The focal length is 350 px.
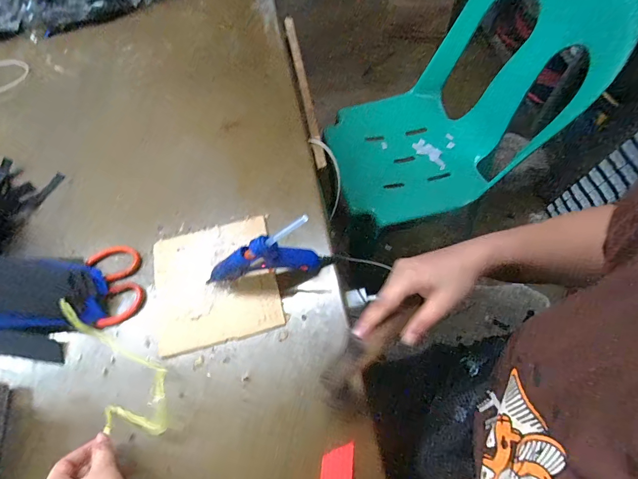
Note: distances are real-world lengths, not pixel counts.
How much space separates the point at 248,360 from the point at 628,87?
3.423 ft

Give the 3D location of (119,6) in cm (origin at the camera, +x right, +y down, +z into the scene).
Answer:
(-39.9, -46.6, 71.1)

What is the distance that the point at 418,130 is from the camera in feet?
3.16

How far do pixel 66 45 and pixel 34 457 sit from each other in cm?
72.3

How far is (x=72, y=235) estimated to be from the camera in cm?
52.0

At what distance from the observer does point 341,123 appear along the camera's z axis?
3.211 feet

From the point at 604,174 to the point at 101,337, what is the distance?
1260mm

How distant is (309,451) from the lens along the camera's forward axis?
0.39m

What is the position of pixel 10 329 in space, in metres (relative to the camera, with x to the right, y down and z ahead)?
(-0.369, 0.107, 0.425)

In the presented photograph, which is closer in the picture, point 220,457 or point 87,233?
point 220,457

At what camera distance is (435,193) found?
2.994 feet

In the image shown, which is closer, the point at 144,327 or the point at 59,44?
the point at 144,327

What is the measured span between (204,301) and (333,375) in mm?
187

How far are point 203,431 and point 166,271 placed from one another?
204mm

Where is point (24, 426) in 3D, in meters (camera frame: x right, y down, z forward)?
(-0.340, 0.216, 0.409)

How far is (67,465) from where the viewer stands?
1.115 feet

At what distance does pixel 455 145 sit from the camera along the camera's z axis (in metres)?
0.93

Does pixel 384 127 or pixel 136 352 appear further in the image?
pixel 384 127

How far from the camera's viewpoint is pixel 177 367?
0.42 m

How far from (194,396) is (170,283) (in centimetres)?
14.7

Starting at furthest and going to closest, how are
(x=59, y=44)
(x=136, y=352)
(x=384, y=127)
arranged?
(x=384, y=127) > (x=59, y=44) > (x=136, y=352)

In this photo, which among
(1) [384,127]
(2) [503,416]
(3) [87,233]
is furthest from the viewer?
(1) [384,127]

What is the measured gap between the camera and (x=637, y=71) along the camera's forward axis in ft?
2.61
